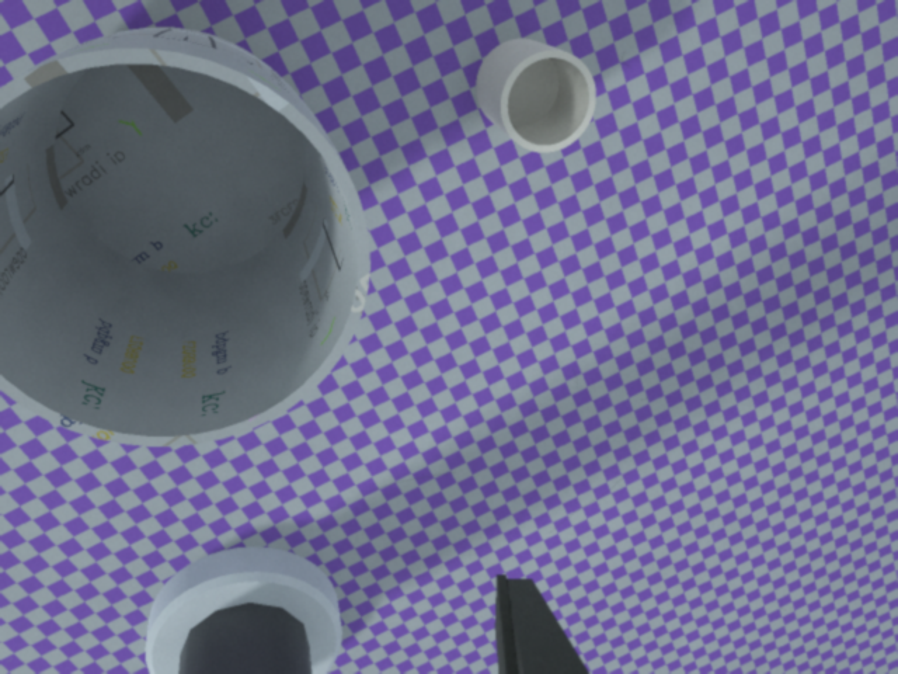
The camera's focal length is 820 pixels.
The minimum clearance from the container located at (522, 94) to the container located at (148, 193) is 6.2cm.
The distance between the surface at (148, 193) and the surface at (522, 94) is 14.4cm.
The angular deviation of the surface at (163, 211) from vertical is 90 degrees.
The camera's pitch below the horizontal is 60 degrees.
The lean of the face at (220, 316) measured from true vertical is 5 degrees.
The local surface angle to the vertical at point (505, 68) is 0 degrees.
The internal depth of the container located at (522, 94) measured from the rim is 3.1cm.
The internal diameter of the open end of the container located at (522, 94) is 3.0cm.
